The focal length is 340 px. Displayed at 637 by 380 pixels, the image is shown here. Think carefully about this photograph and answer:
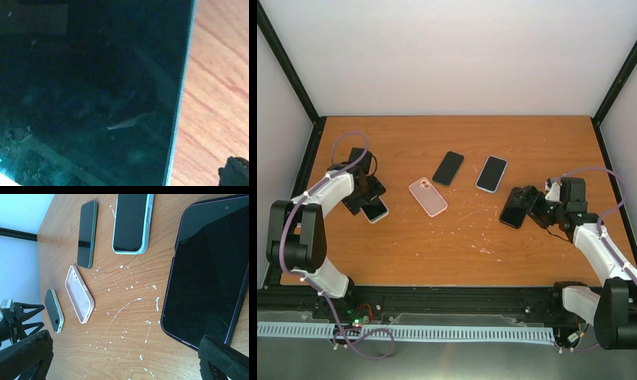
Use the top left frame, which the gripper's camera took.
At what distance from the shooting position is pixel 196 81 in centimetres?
14.9

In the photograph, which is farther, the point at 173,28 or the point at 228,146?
the point at 228,146

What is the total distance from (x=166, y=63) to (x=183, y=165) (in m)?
0.054

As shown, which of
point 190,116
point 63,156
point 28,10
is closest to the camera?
point 28,10

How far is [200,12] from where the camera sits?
5.49 inches

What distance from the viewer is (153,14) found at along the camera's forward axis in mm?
122

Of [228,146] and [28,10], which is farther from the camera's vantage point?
[228,146]

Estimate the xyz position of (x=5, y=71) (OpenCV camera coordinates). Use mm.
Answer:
(-42, -7, 115)

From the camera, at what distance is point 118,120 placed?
0.432ft

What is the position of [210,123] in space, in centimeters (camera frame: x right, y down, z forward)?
(3.7, 1.3, 15.6)

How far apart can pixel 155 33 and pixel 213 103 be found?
48mm

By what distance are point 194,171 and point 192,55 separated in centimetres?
5.5

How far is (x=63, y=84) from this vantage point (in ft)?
0.398

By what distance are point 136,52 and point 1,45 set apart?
0.161ft

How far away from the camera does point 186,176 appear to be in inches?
6.36

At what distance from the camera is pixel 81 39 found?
0.118 m

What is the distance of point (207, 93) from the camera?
0.496 feet

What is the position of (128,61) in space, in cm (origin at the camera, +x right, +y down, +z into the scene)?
(0.1, -1.2, 12.5)

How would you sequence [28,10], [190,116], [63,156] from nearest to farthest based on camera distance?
[28,10] < [63,156] < [190,116]

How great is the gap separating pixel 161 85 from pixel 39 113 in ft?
0.156

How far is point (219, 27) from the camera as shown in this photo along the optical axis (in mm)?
143

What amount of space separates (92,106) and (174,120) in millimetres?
34
